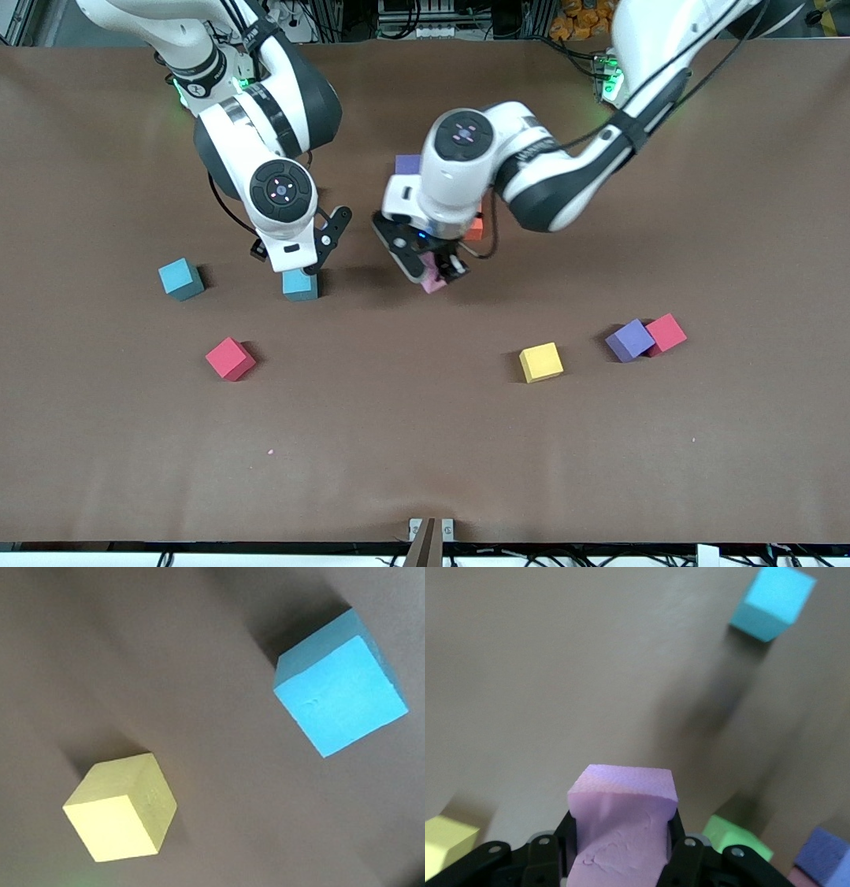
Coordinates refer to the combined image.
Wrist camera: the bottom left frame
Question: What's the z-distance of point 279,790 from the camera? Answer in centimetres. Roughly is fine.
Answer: 39 cm

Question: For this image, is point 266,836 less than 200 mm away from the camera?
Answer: no

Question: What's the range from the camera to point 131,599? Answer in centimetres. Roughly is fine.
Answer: 34 cm

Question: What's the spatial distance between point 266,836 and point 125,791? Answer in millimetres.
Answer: 140 mm

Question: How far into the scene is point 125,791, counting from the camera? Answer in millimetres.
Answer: 353 mm

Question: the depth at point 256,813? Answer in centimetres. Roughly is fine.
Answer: 41 cm

